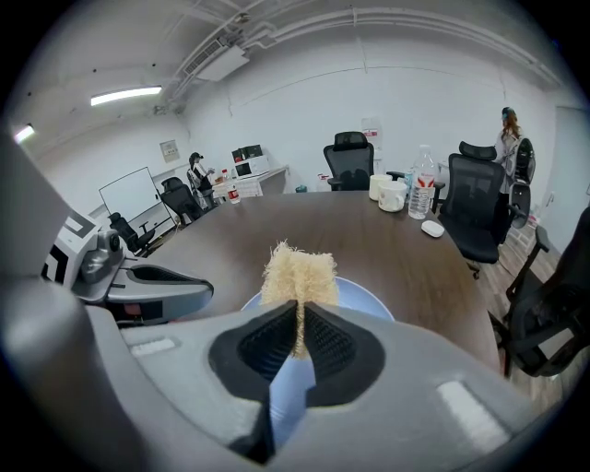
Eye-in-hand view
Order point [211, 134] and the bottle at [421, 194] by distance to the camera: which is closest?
The bottle at [421, 194] is in front.

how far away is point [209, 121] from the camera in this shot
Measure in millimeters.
I'd say 2851 millimeters.

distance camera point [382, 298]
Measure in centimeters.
Estimated at 21.8 centimeters.

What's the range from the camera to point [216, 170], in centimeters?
Roughly 358.6 centimeters from the viewpoint.

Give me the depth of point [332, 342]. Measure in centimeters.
I'd estimate 6.8 centimeters.

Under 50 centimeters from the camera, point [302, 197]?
No.

